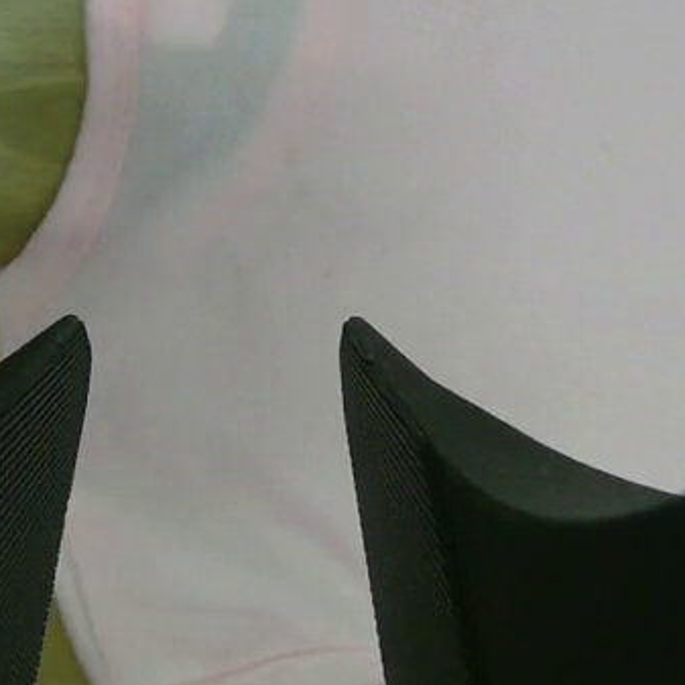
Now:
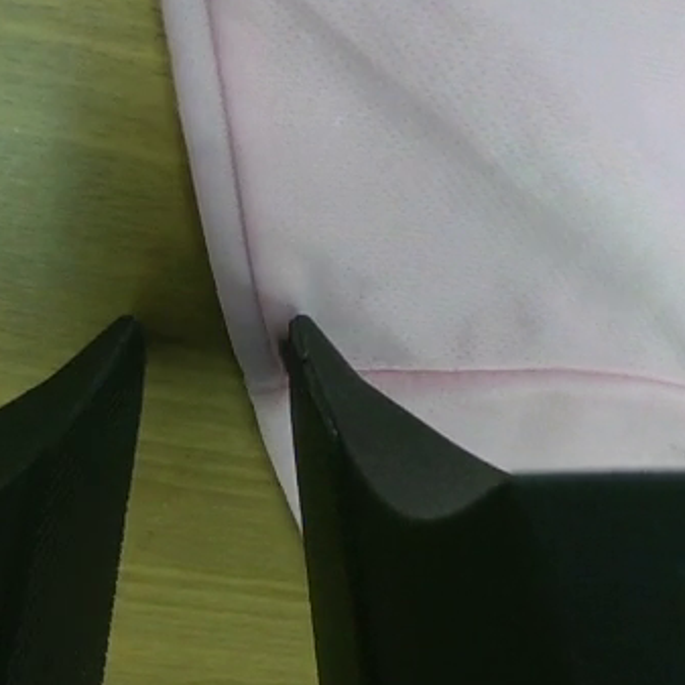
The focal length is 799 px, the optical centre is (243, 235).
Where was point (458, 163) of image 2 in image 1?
[205, 545]
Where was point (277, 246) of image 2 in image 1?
[105, 610]
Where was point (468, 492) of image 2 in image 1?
on the gripper
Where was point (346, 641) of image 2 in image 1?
on the gripper
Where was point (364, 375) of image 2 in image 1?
on the gripper
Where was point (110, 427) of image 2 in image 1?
on the gripper
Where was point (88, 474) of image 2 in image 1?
on the gripper
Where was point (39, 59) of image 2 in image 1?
out of view
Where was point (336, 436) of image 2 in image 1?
on the gripper
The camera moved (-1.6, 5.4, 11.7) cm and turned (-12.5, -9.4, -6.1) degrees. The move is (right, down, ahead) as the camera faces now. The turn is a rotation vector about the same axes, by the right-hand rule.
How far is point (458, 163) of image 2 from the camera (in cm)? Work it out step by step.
Same point in image 1: (205, 545)
Lens distortion: small
With the camera's turn undone = (205, 545) rotated by (12.5, 9.4, 6.1) degrees = (313, 359)
Shift in y = 359 - 163 = 196 px
Pixels from centre = 359 - 235 = 124 px
Depth = (focal length * move down - pixels from centre * move ahead) / shift = (799 * 5.4 - 124 * 11.7) / 196 = (4314.6 - 1450.8) / 196 = 2863.8 / 196 = 14.6 cm
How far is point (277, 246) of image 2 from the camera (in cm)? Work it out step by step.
Same point in image 1: (105, 610)
Lens distortion: small
With the camera's turn undone = (105, 610) rotated by (12.5, 9.4, 6.1) degrees = (216, 402)
Shift in y = 402 - 246 = 156 px
Pixels from centre = 402 - 235 = 167 px
Depth = (focal length * move down - pixels from centre * move ahead) / shift = (799 * 5.4 - 167 * 11.7) / 156 = (4314.6 - 1953.9) / 156 = 2360.7 / 156 = 15.1 cm
